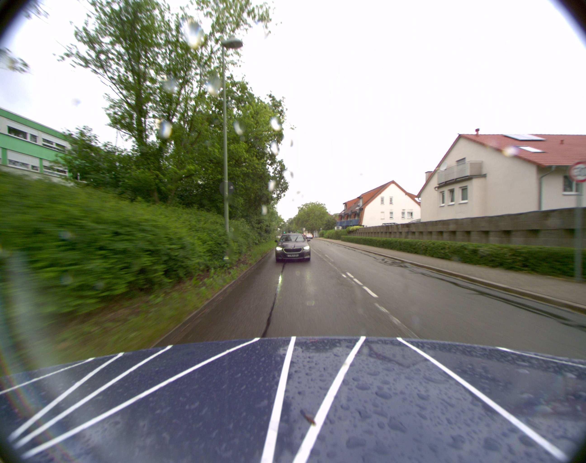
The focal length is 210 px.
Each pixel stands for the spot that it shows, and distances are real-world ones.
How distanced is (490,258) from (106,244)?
1155 cm

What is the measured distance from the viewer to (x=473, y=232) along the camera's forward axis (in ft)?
32.2

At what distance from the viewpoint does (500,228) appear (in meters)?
8.59

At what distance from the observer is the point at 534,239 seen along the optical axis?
729cm

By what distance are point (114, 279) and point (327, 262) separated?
8.90 meters

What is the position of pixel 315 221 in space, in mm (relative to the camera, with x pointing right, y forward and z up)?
(7734, 75317, 4533)

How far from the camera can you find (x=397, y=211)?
39.5 metres

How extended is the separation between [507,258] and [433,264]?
261 cm

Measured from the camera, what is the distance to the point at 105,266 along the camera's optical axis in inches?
131

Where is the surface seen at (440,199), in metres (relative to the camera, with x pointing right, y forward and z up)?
(13.81, 19.38, 3.23)

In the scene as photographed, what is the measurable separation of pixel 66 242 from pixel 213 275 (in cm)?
435

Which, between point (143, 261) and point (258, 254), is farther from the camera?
point (258, 254)

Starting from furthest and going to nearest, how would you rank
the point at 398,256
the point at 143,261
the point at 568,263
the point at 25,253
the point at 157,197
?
the point at 398,256, the point at 157,197, the point at 568,263, the point at 143,261, the point at 25,253

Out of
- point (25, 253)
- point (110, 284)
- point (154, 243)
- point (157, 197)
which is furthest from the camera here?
point (157, 197)

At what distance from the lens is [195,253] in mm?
6208

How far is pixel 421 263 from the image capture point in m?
10.1

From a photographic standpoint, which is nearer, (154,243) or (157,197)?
(154,243)

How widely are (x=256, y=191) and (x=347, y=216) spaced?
34061 millimetres

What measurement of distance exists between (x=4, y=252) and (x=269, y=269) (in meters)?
7.36

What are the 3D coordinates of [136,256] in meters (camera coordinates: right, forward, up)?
(-2.90, 3.78, -0.41)

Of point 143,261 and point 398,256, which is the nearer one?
point 143,261

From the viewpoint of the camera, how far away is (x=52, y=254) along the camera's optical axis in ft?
9.42

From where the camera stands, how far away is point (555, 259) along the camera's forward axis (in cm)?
603
